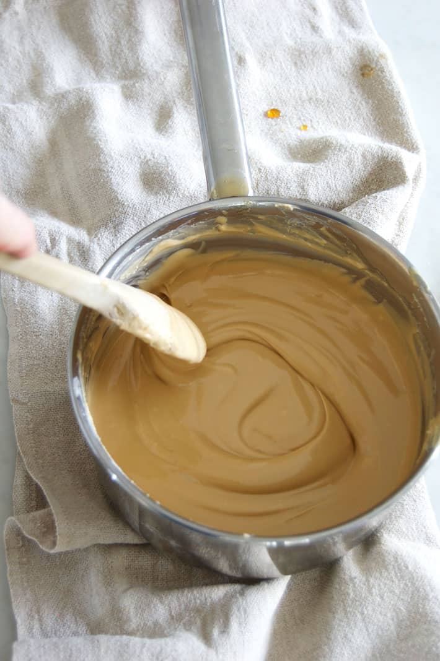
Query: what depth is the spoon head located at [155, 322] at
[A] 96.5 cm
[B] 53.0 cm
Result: B
